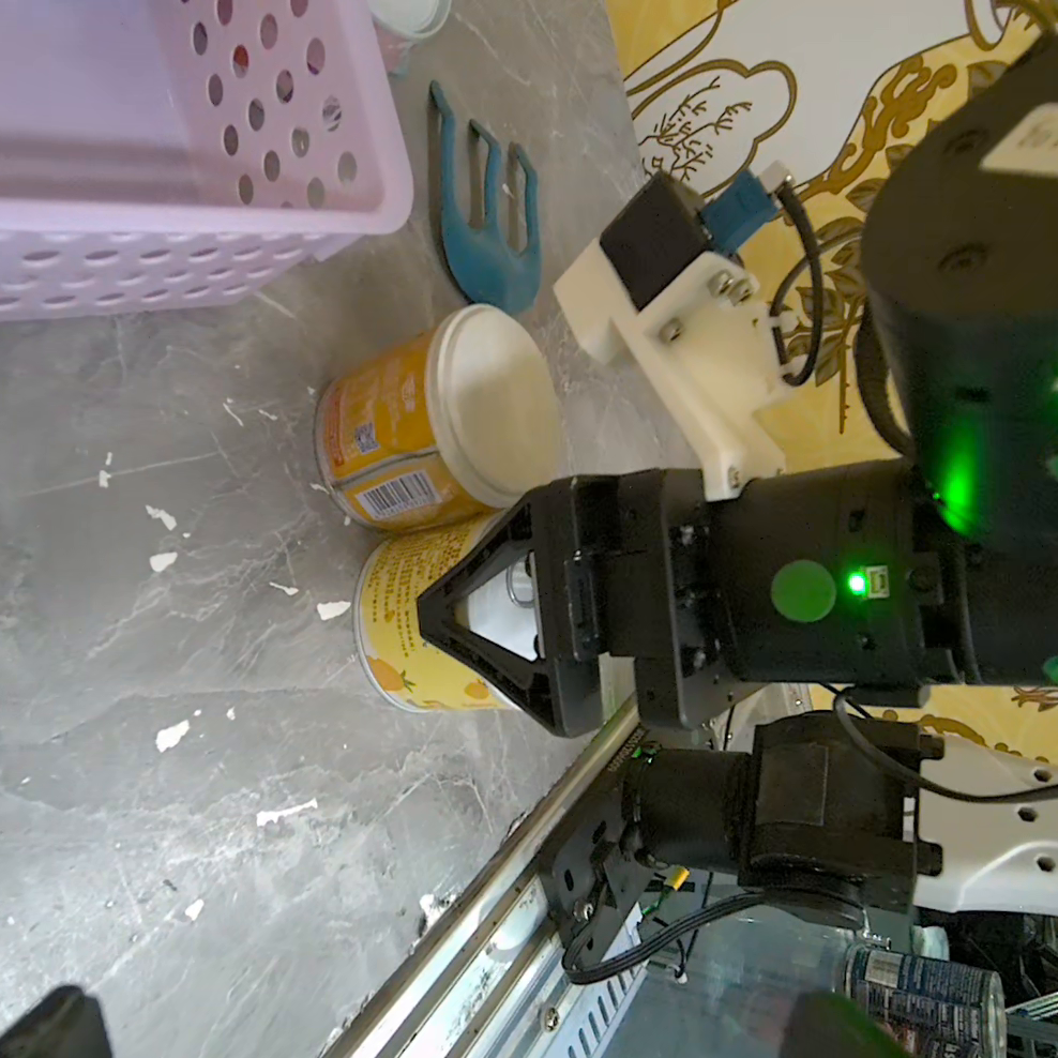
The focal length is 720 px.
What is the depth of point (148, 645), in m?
0.233
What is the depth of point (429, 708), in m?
0.301
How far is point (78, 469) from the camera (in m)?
0.221
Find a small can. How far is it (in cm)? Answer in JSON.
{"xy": [895, 993], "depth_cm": 62.5}
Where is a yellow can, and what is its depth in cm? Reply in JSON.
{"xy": [439, 425], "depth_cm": 24.1}
